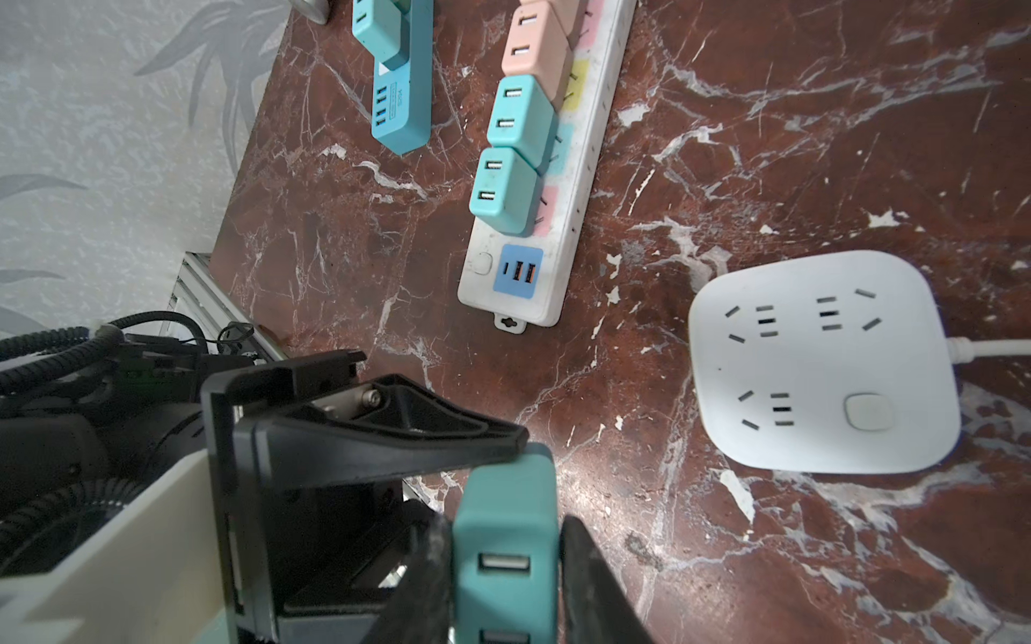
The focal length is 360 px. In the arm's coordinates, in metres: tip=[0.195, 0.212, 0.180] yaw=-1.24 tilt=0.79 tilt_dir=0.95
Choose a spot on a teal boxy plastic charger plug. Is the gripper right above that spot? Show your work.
Teal boxy plastic charger plug: pixel (504, 491)
Where the gripper would land: (629, 438)
Offset right in the picture: about 0.002 m
Offset up in the picture: about 0.010 m (measured in the arm's xy plane; from this camera angle, the point appears below the landing spot)
Picture right, in the arm's axes = (cos(yaw), sin(yaw)) = (cos(-1.24), sin(-1.24)) = (0.325, -0.946)
Picture up, in the arm's axes = (-sin(yaw), cos(yaw)) = (0.946, 0.325)
Move = offset right * picture right + offset up * picture up = 0.002 * (0.325, -0.946) + 0.010 * (0.946, 0.325) = (0.010, 0.001) m
Target = tip + move = (0.195, 0.212) + (0.010, 0.001) = (0.205, 0.213) m
Length of the move = sqrt(0.010^2 + 0.001^2) = 0.010 m
Lined up (within 0.02 m)? 0.010 < 0.02, so yes
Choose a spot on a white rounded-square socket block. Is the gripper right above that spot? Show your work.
White rounded-square socket block: pixel (820, 363)
Where the gripper would land: (629, 438)
Offset right in the picture: about 0.098 m
Offset up in the picture: about 0.043 m
Picture right, in the arm's axes = (cos(yaw), sin(yaw)) = (cos(-1.24), sin(-1.24)) = (0.325, -0.946)
Picture up, in the arm's axes = (-sin(yaw), cos(yaw)) = (0.946, 0.325)
Move = offset right * picture right + offset up * picture up = 0.098 * (0.325, -0.946) + 0.043 * (0.946, 0.325) = (0.073, -0.079) m
Target = tip + move = (0.195, 0.212) + (0.073, -0.079) = (0.268, 0.133) m
Length of the move = sqrt(0.073^2 + (-0.079)^2) = 0.108 m
Lined up (within 0.02 m)? 0.108 >= 0.02, so no
